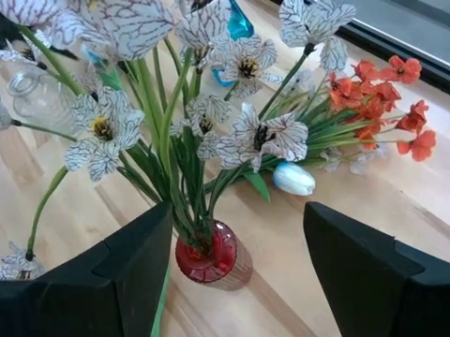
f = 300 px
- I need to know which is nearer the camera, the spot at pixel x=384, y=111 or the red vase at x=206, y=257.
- The red vase at x=206, y=257.
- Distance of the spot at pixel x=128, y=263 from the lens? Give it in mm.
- 65 mm.
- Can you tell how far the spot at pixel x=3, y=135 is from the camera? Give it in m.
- 0.489 m.
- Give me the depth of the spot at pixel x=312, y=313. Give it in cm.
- 30.8 cm.
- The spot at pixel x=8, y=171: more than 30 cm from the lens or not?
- Yes.
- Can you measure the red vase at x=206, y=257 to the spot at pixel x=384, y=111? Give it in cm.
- 22.9 cm.
